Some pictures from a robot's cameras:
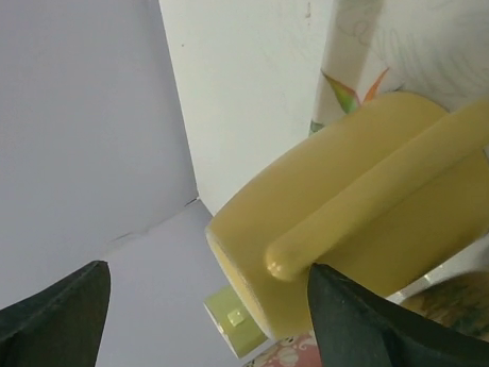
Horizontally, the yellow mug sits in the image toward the right.
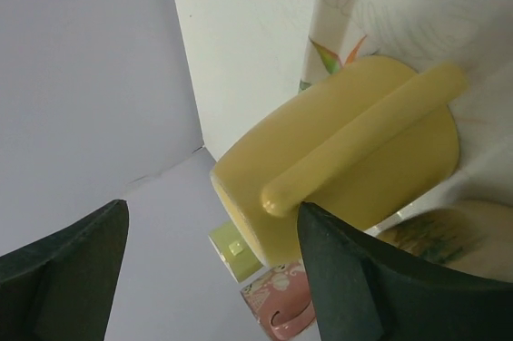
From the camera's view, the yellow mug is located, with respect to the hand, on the right.
